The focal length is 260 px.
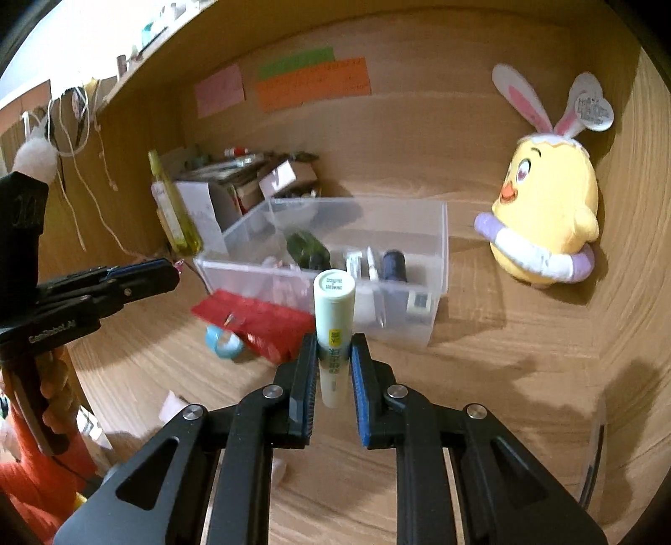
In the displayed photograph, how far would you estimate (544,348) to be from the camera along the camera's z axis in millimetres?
183

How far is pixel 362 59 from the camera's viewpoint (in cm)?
27.4

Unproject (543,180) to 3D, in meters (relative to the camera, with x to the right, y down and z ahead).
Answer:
(0.205, -0.094, 0.173)

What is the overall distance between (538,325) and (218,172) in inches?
19.29

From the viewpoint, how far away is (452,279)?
0.285 m

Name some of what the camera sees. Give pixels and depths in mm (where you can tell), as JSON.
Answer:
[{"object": "bin", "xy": [438, 252]}, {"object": "pale green tube", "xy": [334, 323], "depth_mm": 98}, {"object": "red packet", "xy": [256, 321], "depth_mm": 235}, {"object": "blue tape roll", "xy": [222, 347], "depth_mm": 229}]

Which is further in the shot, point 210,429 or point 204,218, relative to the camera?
point 204,218

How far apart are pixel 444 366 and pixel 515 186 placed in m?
0.200

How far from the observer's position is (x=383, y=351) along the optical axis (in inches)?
8.95

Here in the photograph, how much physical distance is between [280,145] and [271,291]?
0.314m

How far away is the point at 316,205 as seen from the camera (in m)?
0.345

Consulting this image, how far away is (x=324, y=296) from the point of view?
3.58 inches

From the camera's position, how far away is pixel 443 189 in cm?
35.7

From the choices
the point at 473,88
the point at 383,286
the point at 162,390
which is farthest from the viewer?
the point at 473,88

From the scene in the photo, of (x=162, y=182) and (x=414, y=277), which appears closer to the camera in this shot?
(x=414, y=277)

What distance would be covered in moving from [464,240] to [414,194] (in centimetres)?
10.9

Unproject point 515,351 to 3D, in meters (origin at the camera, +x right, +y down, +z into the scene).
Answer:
(0.173, 0.069, 0.192)

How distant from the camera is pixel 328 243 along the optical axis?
0.382 metres
